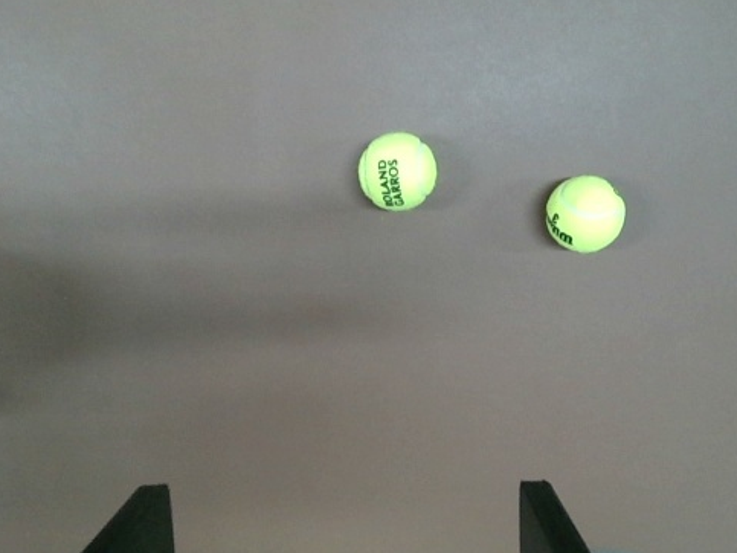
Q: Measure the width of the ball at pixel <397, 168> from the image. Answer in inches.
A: 2.6 inches
